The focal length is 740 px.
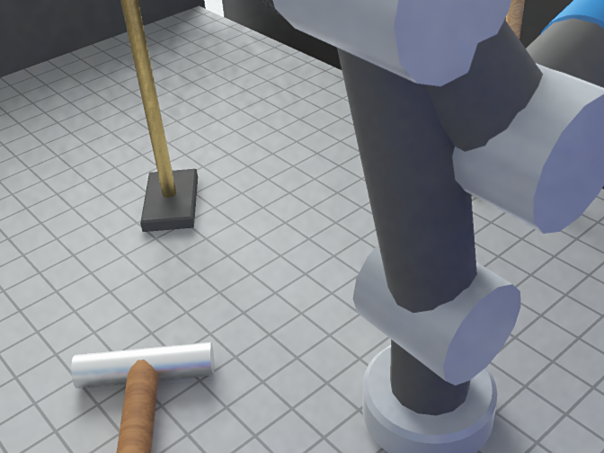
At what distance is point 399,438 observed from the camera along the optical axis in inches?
20.30

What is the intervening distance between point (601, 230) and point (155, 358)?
0.440 meters

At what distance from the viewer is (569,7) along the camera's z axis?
41.4cm

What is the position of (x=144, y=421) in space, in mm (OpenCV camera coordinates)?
(-116, 144, 545)

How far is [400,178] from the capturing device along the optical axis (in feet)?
1.233

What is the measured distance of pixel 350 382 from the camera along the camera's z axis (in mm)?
592

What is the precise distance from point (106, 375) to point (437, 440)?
0.262 m

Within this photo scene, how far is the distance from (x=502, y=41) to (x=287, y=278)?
1.310ft

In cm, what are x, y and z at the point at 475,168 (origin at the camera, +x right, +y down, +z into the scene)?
(8.5, -2.8, 36.2)

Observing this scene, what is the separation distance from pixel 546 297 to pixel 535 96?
350 millimetres

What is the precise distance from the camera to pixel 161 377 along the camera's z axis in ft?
1.943

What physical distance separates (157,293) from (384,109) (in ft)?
1.311

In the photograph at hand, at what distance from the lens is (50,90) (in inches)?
40.12

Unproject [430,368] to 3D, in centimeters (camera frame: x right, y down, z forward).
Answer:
(8.1, 8.9, 46.7)

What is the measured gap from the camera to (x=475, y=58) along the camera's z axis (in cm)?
32.5

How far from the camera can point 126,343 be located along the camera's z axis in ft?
2.098

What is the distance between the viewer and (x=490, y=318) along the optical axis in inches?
18.17
